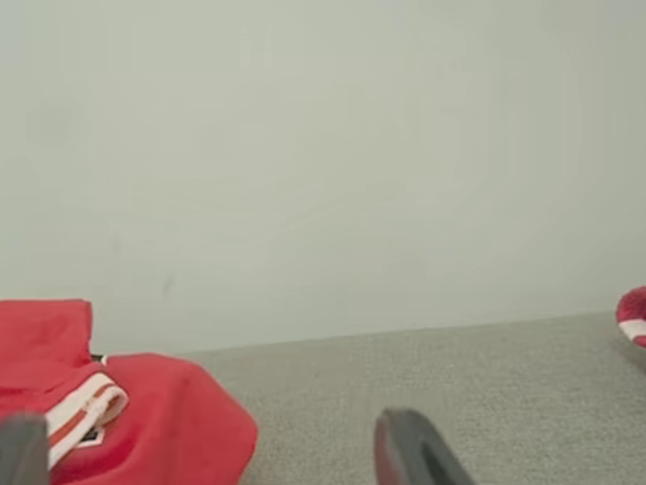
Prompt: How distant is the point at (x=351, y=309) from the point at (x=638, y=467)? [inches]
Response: 13.2 in

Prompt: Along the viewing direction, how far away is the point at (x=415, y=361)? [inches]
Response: 16.6 in

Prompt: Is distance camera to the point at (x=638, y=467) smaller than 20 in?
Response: yes

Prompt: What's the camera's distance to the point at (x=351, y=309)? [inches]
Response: 24.6 in

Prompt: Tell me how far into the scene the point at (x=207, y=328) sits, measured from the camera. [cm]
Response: 62.8 cm

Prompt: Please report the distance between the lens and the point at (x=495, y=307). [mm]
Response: 624 mm

